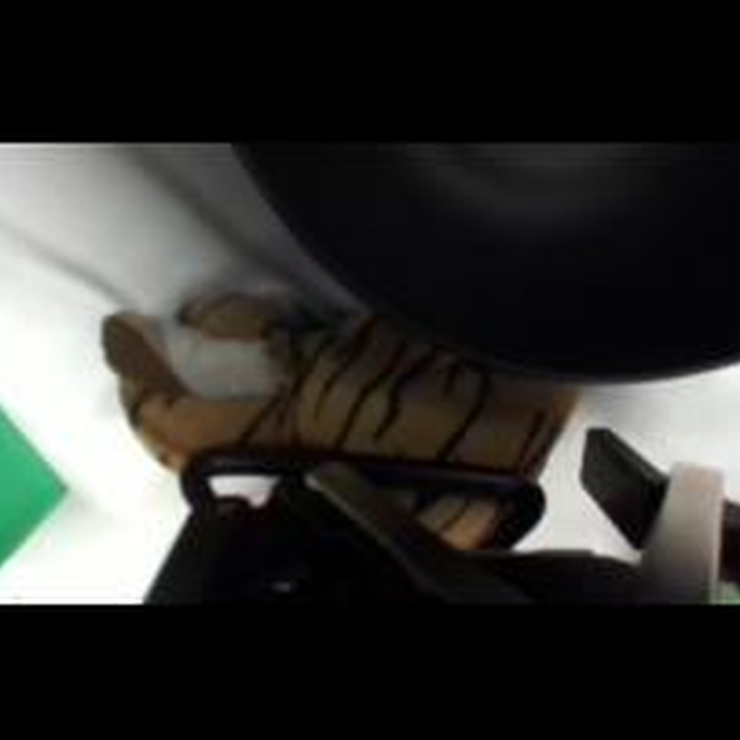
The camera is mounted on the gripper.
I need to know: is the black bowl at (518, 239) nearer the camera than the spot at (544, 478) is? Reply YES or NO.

YES

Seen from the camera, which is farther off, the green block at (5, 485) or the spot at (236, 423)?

the green block at (5, 485)

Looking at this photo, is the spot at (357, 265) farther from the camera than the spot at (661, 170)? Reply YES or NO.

NO

